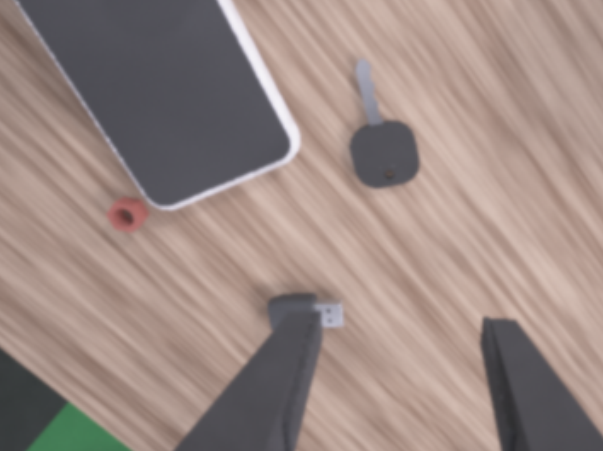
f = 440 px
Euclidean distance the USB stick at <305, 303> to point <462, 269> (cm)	7.1
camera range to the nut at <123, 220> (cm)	21.0
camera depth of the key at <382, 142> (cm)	16.7
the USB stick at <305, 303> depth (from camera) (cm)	20.4
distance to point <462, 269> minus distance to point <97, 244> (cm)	-3.3
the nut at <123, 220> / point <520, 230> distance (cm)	17.0
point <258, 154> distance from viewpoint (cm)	17.6
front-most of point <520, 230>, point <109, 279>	point <520, 230>
